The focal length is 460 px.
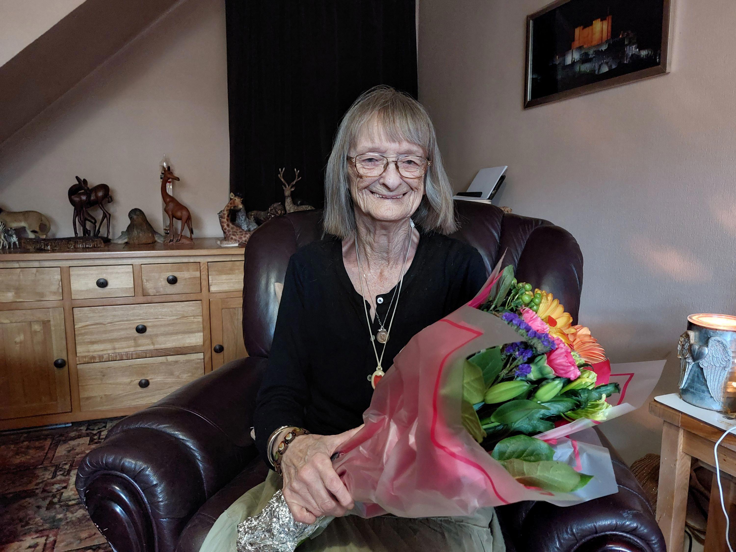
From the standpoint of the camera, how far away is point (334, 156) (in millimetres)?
1168

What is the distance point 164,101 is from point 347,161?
2077 millimetres

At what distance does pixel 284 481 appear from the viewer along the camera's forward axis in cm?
78

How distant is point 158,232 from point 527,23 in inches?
89.2

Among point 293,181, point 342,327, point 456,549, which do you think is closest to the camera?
point 456,549

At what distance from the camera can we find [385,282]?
1136 mm

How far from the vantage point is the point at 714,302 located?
4.44 feet

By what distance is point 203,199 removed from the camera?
283cm

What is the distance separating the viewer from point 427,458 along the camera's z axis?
50 cm

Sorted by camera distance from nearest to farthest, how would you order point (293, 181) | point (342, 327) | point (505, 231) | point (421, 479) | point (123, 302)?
point (421, 479), point (342, 327), point (505, 231), point (123, 302), point (293, 181)

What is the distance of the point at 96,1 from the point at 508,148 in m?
1.89

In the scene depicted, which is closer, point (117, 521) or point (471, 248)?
point (117, 521)

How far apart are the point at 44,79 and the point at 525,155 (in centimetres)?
225

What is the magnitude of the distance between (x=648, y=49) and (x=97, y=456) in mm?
1921

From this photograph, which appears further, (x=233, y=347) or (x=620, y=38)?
(x=233, y=347)

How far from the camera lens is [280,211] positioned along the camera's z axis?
8.61 feet

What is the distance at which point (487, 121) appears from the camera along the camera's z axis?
94.0 inches

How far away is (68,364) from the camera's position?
219 centimetres

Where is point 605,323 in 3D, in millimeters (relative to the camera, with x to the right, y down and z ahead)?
(900, 180, 1733)

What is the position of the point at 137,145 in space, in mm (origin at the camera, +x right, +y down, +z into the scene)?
(-1344, -759, 2666)

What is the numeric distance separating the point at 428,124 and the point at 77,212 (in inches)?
85.1

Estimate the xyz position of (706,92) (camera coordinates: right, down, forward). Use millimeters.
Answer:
(999, -542, 1349)
